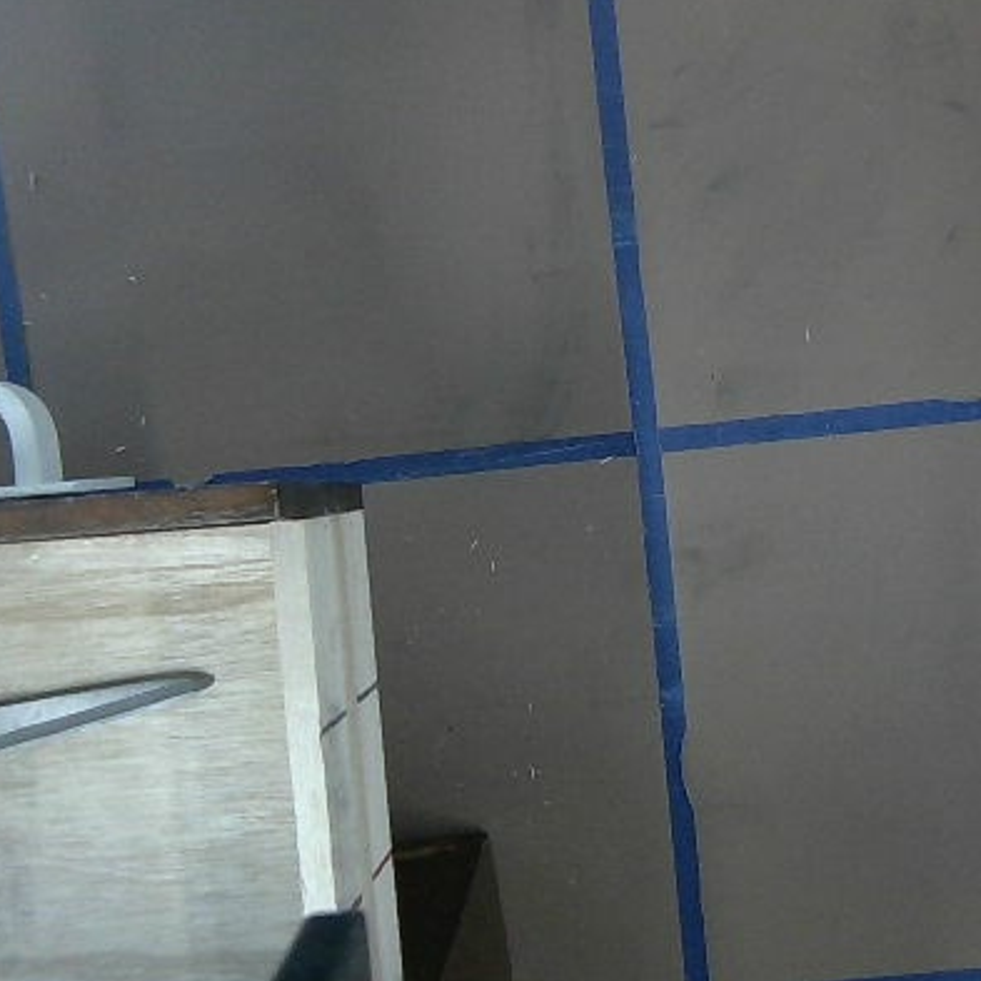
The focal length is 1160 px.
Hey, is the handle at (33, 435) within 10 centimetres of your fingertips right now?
no
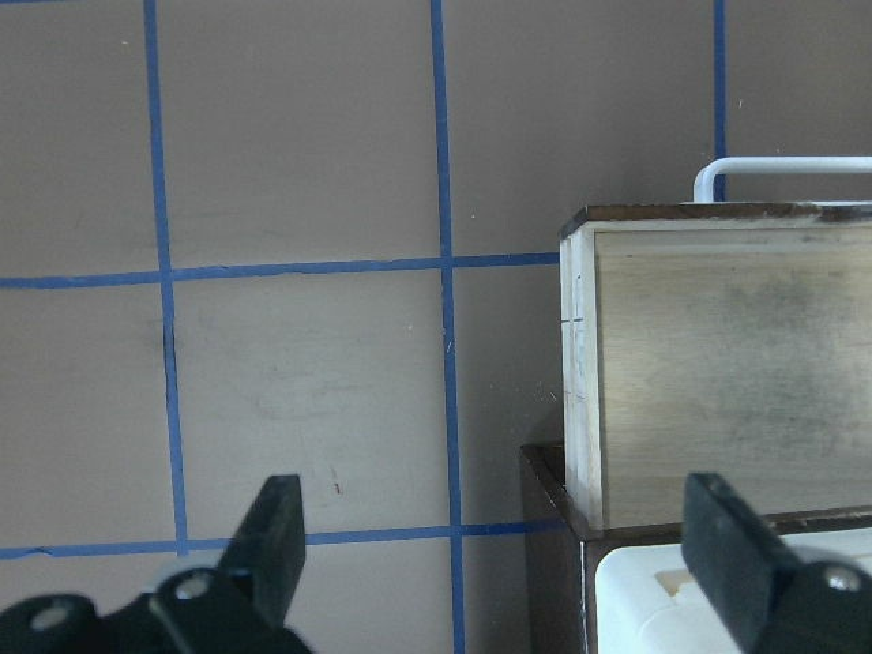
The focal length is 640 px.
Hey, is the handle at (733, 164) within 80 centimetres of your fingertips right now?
yes
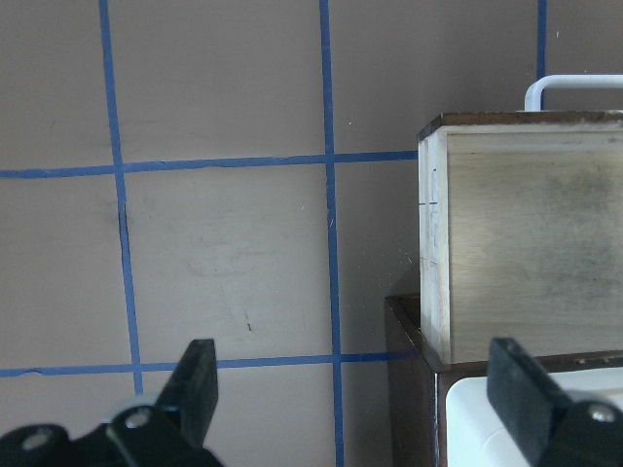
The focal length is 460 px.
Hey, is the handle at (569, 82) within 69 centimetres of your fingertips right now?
yes
